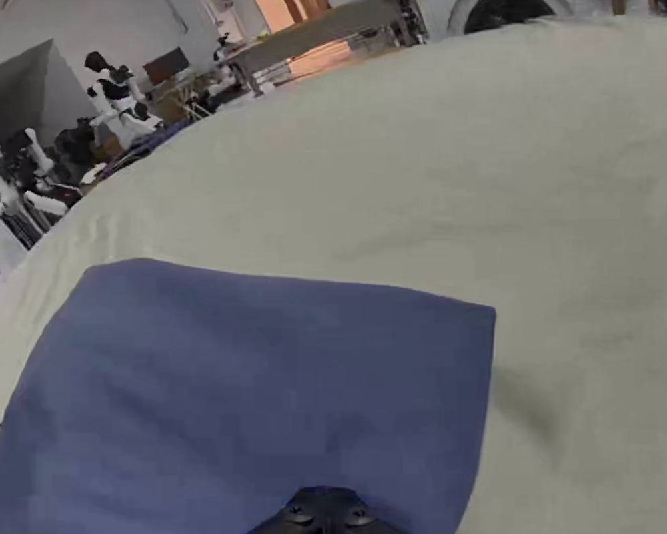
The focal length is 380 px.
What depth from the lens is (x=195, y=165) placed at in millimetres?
587

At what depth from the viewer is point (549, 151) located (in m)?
0.24

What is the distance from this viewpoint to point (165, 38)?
5.00 meters

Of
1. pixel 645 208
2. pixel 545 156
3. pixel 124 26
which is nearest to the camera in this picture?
pixel 645 208

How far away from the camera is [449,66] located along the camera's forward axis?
1.713ft

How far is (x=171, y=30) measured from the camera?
5.08 meters

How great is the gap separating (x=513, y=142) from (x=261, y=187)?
0.772 feet

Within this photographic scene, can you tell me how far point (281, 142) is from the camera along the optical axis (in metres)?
0.48

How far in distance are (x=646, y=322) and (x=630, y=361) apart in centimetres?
2.1

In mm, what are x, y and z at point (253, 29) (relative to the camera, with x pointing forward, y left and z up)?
(5668, 1321, 4098)

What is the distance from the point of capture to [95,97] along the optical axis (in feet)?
10.11

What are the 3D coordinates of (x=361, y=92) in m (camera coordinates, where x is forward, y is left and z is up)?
(0.554, -0.043, 0.272)

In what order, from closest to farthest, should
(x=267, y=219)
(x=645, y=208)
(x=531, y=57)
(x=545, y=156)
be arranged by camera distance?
(x=645, y=208), (x=545, y=156), (x=267, y=219), (x=531, y=57)

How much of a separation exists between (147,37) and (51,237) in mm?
5646

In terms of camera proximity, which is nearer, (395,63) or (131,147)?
(395,63)

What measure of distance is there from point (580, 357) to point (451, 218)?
11.4cm

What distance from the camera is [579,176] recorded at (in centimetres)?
20.4

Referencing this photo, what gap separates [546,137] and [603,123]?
0.195ft

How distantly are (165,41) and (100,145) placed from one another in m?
2.15

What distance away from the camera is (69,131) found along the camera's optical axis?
13.185 feet

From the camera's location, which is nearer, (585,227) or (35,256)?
(585,227)

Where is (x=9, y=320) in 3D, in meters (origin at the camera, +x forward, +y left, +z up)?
(0.479, 0.541, -0.066)
